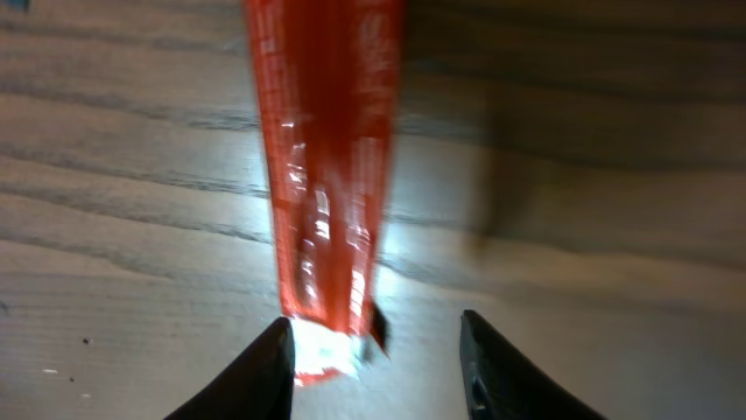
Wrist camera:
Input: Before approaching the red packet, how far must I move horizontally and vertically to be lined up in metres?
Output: 0.009 m to the left, 0.070 m up
